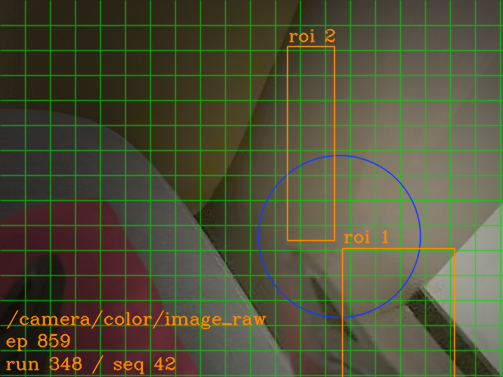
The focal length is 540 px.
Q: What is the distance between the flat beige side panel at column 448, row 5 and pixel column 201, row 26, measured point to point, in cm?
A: about 19.8 cm
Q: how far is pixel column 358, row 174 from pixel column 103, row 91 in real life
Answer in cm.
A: about 26.1 cm
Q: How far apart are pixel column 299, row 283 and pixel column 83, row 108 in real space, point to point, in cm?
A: about 42.9 cm
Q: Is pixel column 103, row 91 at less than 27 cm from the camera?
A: nope
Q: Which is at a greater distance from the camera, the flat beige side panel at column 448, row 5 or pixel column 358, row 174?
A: pixel column 358, row 174
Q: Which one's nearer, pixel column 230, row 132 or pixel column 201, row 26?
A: pixel column 201, row 26
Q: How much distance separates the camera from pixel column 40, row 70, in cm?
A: about 44.4 cm
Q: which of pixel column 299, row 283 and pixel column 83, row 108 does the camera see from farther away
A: pixel column 83, row 108
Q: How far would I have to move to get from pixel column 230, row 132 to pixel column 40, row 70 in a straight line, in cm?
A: about 23.4 cm
